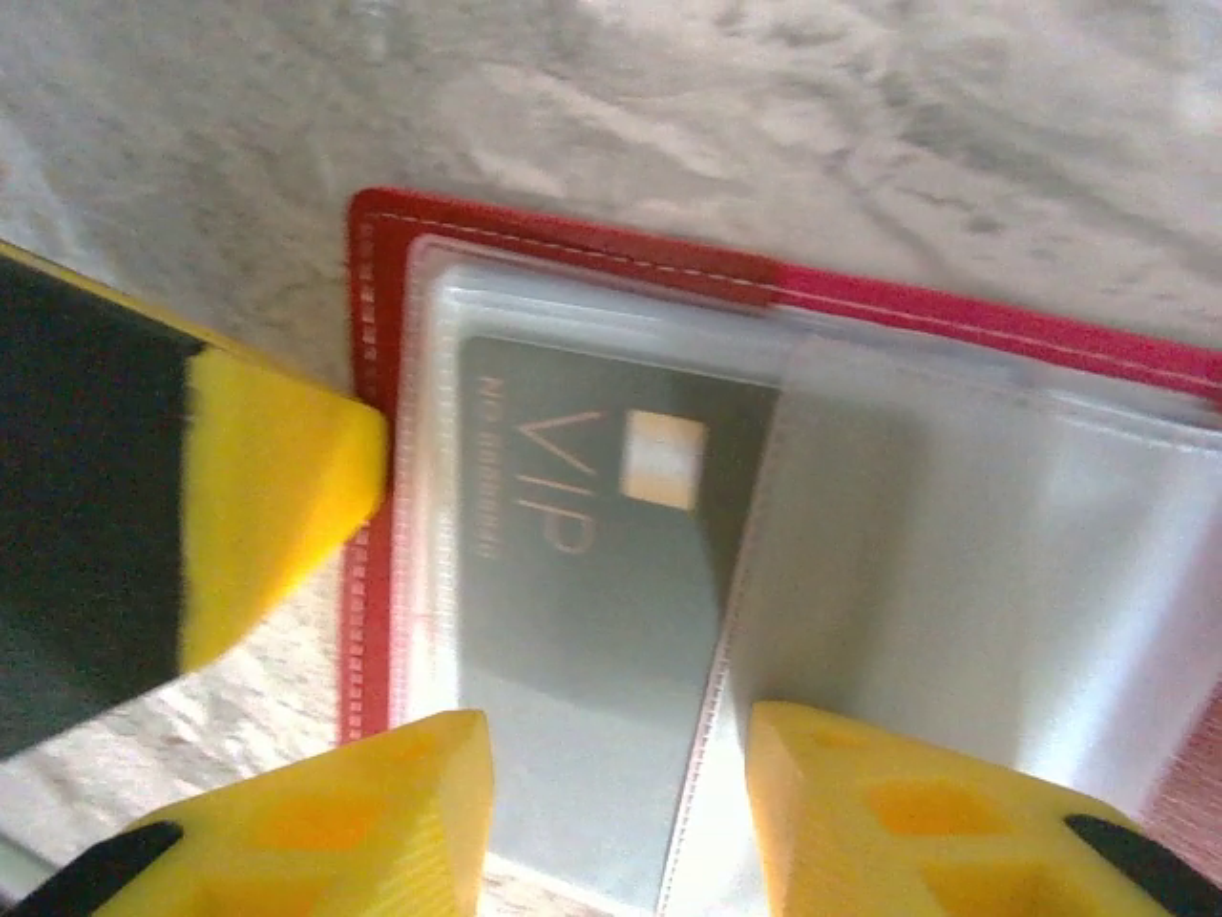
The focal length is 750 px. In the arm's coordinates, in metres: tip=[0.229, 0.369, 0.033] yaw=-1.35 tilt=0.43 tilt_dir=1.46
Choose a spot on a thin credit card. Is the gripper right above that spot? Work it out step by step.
Thin credit card: at (608, 469)
Spot straight below the gripper: (659, 683)
Offset right in the picture: about -0.006 m
Offset up in the picture: about 0.031 m
Picture right, in the arm's axes = (cos(yaw), sin(yaw)) = (cos(-1.35), sin(-1.35)) = (0.219, -0.976)
Picture up, in the arm's axes = (-sin(yaw), cos(yaw)) = (0.976, 0.219)
Move = offset right * picture right + offset up * picture up = -0.006 * (0.219, -0.976) + 0.031 * (0.976, 0.219) = (0.029, 0.013) m
Goal = tip + move = (0.229, 0.369) + (0.029, 0.013) = (0.258, 0.382) m
Distance to move = sqrt(0.029^2 + 0.013^2) = 0.032 m
Lined up (within 0.02 m)? 0.032 >= 0.02, so no
